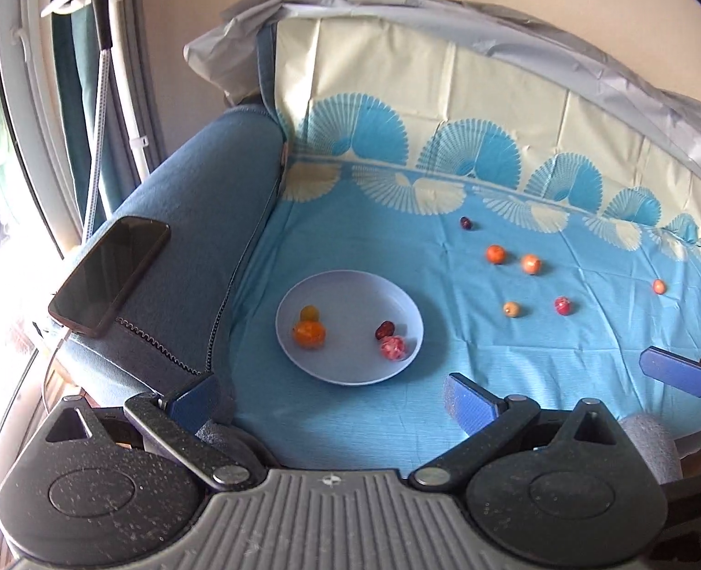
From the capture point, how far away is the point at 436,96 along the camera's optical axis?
0.68m

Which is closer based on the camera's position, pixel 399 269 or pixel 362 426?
pixel 362 426

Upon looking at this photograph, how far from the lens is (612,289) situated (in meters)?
0.58

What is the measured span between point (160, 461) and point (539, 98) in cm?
92.2

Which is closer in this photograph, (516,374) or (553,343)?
(516,374)

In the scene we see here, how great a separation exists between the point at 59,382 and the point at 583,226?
5.161 ft

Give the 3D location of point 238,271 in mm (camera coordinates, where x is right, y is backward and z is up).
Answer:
(-167, -496, 20)

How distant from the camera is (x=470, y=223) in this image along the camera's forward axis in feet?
2.19

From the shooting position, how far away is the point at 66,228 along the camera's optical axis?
84.2cm

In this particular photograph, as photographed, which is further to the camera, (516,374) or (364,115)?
(364,115)

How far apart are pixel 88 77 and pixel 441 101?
2.762 feet

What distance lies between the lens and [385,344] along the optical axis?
1.415ft

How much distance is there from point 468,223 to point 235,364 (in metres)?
0.52

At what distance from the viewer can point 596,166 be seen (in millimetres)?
721

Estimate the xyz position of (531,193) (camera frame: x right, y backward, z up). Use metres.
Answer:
(0.476, -0.790, 0.241)

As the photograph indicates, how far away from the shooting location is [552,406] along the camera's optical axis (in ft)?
1.29

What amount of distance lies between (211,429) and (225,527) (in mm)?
301

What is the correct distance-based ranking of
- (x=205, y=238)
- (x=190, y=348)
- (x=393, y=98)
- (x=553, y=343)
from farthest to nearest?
1. (x=393, y=98)
2. (x=553, y=343)
3. (x=205, y=238)
4. (x=190, y=348)

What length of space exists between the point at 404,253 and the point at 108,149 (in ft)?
2.60

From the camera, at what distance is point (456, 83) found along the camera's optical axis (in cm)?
65.6

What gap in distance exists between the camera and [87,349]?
0.24 meters

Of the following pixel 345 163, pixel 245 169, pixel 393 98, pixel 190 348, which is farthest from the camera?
pixel 345 163

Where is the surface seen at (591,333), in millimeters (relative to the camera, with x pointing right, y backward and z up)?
(426, -491, -83)
